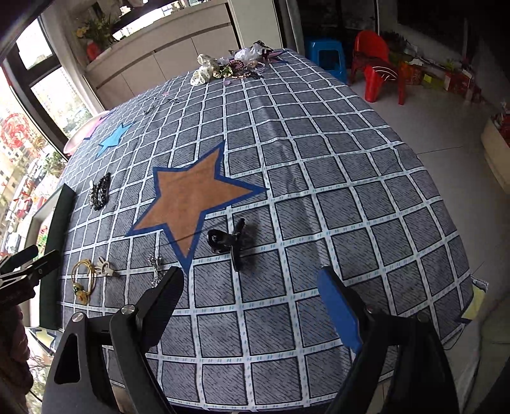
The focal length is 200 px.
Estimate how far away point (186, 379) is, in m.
0.111
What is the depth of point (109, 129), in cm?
40.3
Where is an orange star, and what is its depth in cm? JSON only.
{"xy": [192, 191], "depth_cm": 20.3}
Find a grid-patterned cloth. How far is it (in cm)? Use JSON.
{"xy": [351, 200], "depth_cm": 15.9}
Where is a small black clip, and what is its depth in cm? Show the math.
Location: (222, 242)
Endpoints: (207, 242), (240, 244)
Size in the image = √((240 - 207)² + (244 - 242)²) = 33 px
Actual size ≈ 2.6 cm
Depth = focal length · actual size / size in the image = 200 · 2.6 / 33 = 15.8 cm
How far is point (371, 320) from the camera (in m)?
0.062
